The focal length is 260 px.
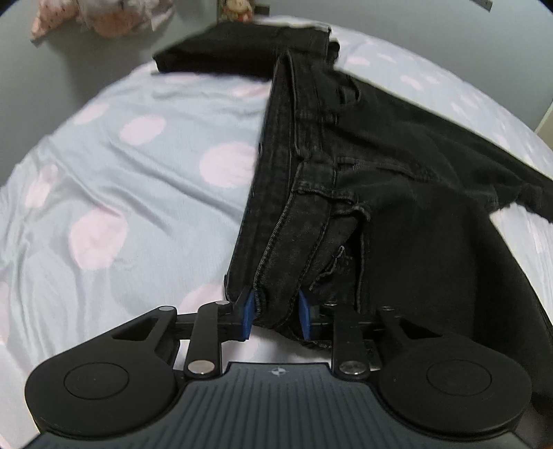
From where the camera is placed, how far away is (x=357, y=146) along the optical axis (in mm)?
265

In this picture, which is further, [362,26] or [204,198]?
[362,26]

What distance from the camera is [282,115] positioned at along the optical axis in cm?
27.5

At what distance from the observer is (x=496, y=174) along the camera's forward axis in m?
0.296

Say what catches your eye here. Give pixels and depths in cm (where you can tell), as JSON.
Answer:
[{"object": "black denim jeans", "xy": [363, 193]}, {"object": "dotted bed", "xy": [121, 173], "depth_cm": 24.9}]

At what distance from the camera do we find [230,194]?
24.8 cm

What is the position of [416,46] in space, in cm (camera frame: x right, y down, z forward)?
(92.5, -122.9, 121.7)

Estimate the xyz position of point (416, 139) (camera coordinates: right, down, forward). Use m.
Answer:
(0.179, -0.118, 0.285)

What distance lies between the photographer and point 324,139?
0.267 m

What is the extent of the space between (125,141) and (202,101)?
0.127 meters

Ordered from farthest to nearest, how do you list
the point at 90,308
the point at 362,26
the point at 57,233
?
the point at 362,26, the point at 57,233, the point at 90,308

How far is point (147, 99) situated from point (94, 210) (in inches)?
8.68

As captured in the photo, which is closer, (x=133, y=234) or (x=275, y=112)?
(x=133, y=234)

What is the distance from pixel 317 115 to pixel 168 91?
0.245 metres

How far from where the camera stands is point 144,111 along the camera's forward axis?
12.41 inches

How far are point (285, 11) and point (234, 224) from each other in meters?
1.942

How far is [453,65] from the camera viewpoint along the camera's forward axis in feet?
3.867

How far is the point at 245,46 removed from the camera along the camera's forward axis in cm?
35.2
